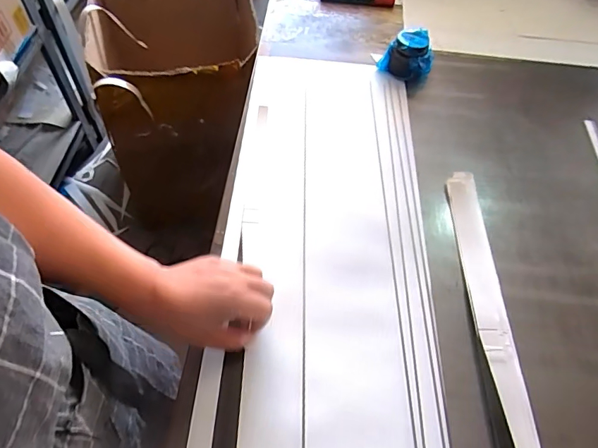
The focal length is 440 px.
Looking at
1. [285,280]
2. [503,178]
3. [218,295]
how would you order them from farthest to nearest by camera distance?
[503,178] → [285,280] → [218,295]

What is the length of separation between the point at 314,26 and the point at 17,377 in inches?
28.47

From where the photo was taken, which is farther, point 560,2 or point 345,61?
point 560,2

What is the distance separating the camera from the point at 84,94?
156.1 cm

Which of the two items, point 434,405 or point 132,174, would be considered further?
point 132,174

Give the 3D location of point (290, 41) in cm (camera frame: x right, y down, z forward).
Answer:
(-1.5, -30.9, 75.1)

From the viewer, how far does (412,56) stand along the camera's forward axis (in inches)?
26.40

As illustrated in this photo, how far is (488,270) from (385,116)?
0.26 m

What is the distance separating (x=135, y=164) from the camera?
121.8 cm

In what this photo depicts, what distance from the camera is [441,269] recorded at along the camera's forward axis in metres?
0.51

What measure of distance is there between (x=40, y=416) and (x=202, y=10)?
1.38m

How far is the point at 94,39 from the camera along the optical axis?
117.1 centimetres

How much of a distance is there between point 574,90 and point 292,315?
0.58 metres

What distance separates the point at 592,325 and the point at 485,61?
443 millimetres

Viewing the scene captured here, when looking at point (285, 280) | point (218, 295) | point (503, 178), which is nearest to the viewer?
point (218, 295)

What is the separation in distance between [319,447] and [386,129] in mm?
413

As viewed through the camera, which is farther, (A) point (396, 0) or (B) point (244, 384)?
(A) point (396, 0)

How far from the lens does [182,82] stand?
105.2 centimetres

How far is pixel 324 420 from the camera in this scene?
424mm

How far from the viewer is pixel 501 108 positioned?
0.67 meters

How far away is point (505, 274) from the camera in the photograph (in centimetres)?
51.9

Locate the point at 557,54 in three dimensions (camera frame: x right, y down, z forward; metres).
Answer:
(0.424, -0.278, 0.741)

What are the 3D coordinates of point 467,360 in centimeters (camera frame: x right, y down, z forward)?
(17.0, 13.7, 45.4)
